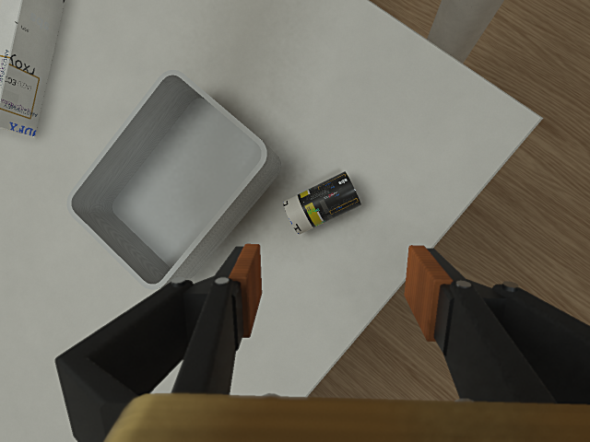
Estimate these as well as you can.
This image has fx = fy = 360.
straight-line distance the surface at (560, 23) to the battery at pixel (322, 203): 1277 mm
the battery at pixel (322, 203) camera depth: 302 mm
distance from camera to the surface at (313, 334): 334 mm
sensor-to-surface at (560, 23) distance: 1106 mm
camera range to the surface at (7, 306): 389 mm
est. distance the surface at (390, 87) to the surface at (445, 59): 52 mm
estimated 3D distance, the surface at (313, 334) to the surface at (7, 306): 334 mm
